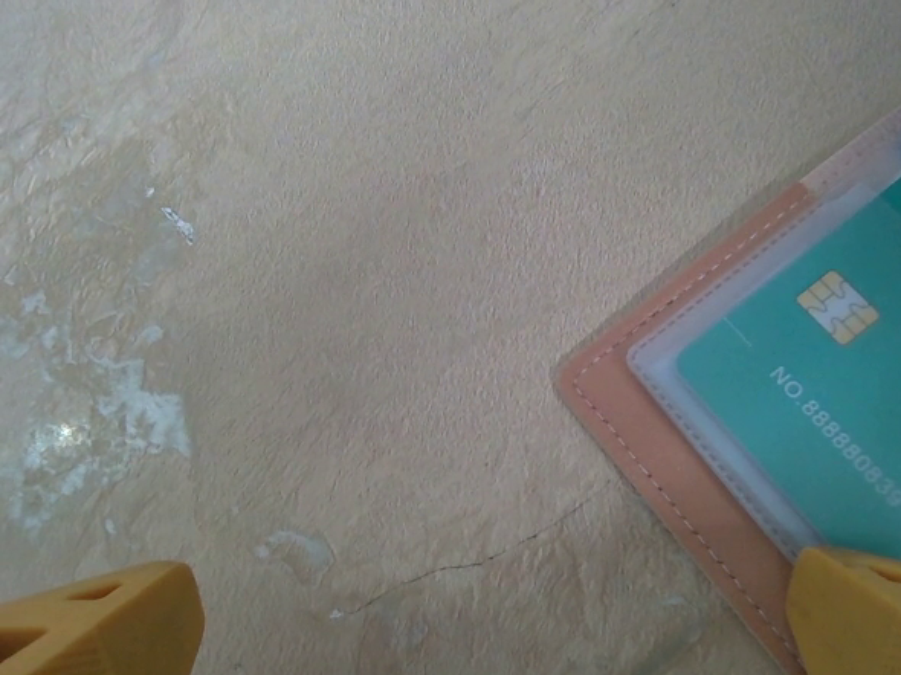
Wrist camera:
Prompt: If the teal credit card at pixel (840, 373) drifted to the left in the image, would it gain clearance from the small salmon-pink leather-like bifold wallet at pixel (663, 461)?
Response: no

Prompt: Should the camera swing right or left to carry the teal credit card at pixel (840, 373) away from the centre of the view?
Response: left

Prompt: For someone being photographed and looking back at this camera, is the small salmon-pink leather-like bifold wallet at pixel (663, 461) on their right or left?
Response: left

